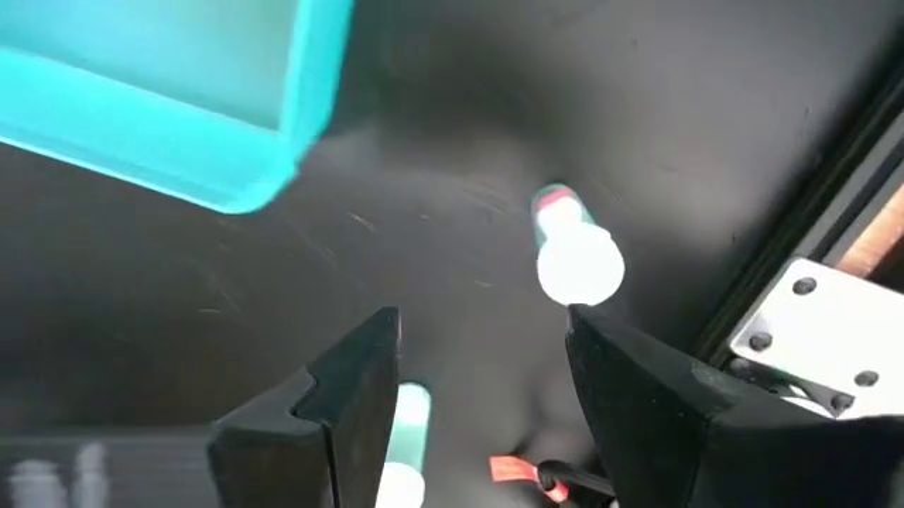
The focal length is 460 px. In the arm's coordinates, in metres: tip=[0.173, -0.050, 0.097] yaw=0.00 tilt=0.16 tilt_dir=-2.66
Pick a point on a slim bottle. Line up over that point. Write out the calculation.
Slim bottle: at (578, 254)
Going straight down, the gripper lands at: (507, 195)
Gap right in the picture ≈ 0.024 m
Gap up in the picture ≈ 0.000 m
Picture right, in the arm's axes = (cos(yaw), sin(yaw)) = (cos(0.00), sin(0.00)) = (1.000, 0.000)
Picture up, in the arm's axes = (-sin(yaw), cos(yaw)) = (0.000, 1.000)
Move = gap right × picture right + gap up × picture up = 0.024 × (1.000, 0.000) + 0.000 × (0.000, 1.000) = (0.024, 0.000) m
New position = tip + move = (0.173, -0.050) + (0.024, 0.000) = (0.197, -0.050) m
Length of the move = √(0.024² + 0.000²) = 0.024 m
Lined up before the move (within 0.02 m)? 0.024 ≥ 0.02, so no
